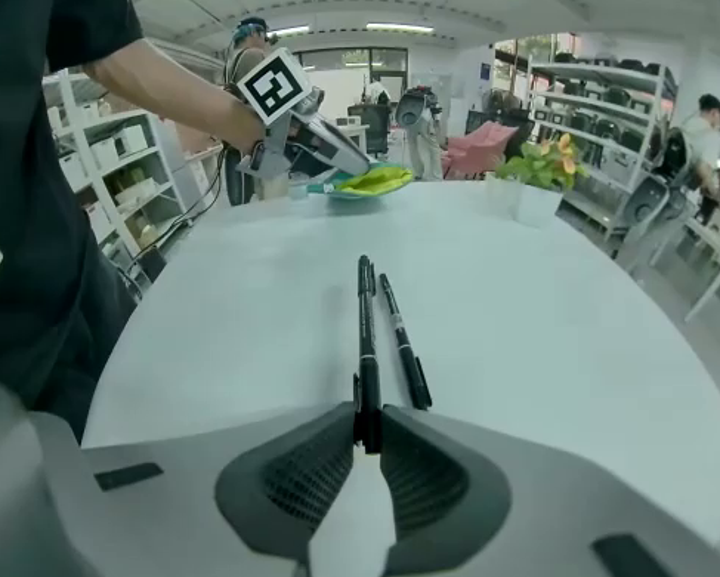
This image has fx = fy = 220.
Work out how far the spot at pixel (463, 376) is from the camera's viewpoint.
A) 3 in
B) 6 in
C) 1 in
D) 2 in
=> B) 6 in
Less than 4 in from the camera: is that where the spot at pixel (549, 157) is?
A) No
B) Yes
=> A) No
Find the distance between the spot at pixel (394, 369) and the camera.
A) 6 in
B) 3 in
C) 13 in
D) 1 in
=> A) 6 in
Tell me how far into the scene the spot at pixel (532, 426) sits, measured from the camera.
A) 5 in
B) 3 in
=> A) 5 in
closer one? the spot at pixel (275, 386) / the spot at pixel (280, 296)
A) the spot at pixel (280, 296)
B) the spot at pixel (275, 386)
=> B) the spot at pixel (275, 386)
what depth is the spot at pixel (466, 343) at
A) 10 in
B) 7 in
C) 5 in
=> B) 7 in
